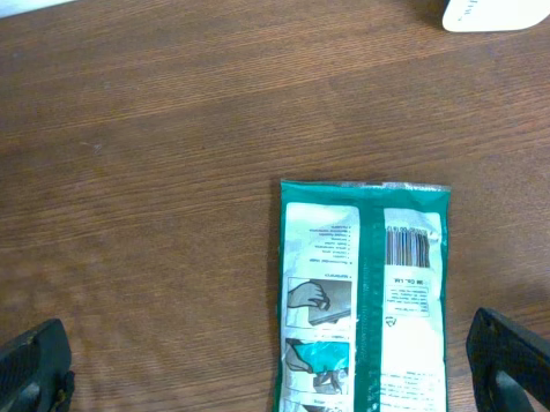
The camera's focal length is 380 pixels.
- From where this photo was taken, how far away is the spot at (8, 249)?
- It's 13.4 in away.
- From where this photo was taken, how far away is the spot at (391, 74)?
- It's 14.0 in away.
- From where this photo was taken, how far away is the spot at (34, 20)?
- It's 15.3 in away.
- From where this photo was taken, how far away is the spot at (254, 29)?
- It's 14.7 in away.
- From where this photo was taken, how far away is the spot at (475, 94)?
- It's 13.7 in away.
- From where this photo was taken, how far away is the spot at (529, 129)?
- It's 13.4 in away.
